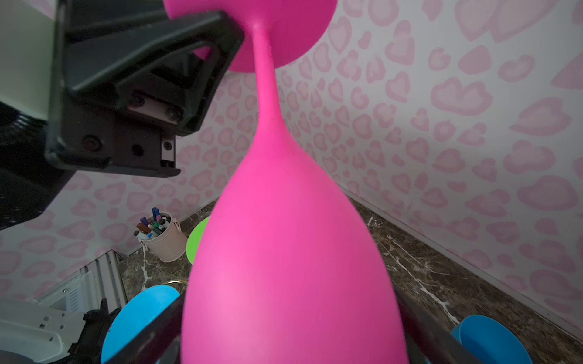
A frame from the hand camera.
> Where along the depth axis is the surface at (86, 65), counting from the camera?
9.0 cm
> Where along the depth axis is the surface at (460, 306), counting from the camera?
47.4 cm
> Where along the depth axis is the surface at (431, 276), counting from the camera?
52.5 cm
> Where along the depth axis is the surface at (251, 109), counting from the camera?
81.7 cm
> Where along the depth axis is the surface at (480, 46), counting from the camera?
35.7 cm
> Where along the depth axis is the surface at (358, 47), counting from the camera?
50.8 cm
